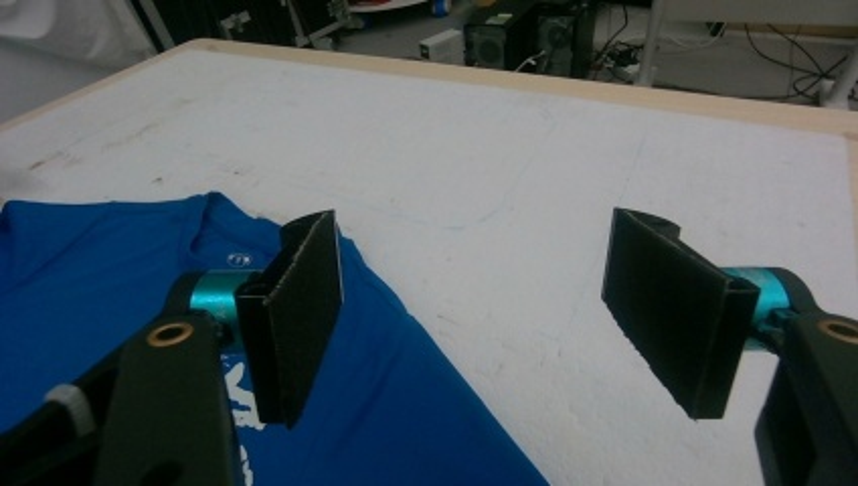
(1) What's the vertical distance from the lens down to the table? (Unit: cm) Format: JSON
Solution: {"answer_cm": 19.6}
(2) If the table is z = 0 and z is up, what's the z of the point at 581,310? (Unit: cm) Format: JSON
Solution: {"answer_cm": 0.0}
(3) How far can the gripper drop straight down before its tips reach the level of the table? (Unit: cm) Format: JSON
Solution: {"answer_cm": 11.3}
